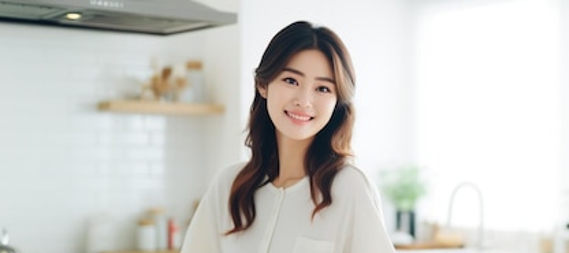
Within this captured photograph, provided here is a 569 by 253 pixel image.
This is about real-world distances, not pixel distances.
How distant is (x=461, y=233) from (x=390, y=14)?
1316 mm

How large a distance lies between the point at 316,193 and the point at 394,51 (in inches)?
137

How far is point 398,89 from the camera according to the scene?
20.2 feet

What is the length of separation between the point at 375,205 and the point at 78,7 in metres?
1.96

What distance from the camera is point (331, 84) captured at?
2720 millimetres

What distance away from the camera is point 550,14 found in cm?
545

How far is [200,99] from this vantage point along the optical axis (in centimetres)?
573

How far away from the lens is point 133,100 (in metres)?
5.56

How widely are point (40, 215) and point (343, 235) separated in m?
2.98

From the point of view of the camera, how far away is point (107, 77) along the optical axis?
5.54m

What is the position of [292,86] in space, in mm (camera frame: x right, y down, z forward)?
(19, -103, 2703)

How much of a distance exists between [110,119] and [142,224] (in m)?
0.59

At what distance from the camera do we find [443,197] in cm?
606

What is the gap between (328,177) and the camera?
274 centimetres

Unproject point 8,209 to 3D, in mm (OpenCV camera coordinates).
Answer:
(-1394, 422, 5228)

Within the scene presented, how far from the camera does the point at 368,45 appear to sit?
19.6 ft

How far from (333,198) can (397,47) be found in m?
3.50

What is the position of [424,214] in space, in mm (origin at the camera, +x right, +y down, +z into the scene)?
(828, 517, 6174)
